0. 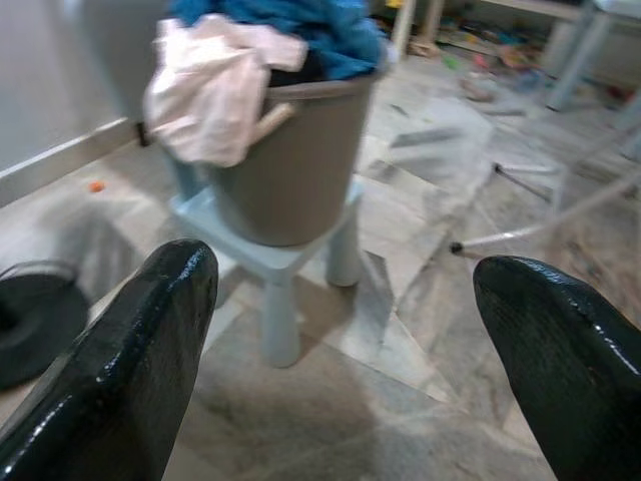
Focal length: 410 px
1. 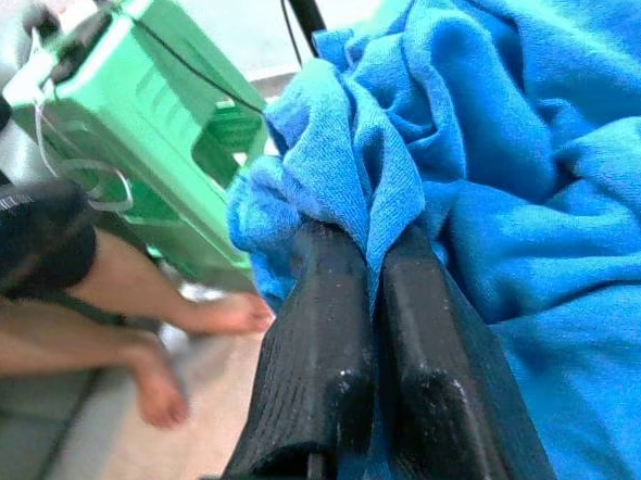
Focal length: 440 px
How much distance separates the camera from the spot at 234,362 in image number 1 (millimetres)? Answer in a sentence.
Looking through the camera, the spot at 234,362 in image number 1 is about 912 mm away.
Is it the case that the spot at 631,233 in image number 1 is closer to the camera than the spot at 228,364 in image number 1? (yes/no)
Yes.
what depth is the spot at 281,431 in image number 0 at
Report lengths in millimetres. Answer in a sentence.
The spot at 281,431 in image number 0 appears at a camera distance of 782 mm.
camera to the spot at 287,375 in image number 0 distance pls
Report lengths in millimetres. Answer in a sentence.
The spot at 287,375 in image number 0 has a depth from the camera of 849 mm.
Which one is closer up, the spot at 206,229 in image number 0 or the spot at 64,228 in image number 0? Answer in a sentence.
From the camera's viewpoint, the closer of the spot at 206,229 in image number 0 and the spot at 64,228 in image number 0 is the spot at 206,229 in image number 0.
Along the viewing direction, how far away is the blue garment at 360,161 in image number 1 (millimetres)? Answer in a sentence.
From the lens, the blue garment at 360,161 in image number 1 is about 89 mm away.
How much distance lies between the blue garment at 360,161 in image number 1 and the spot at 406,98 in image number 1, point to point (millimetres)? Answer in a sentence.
The blue garment at 360,161 in image number 1 and the spot at 406,98 in image number 1 sit about 25 mm from each other.
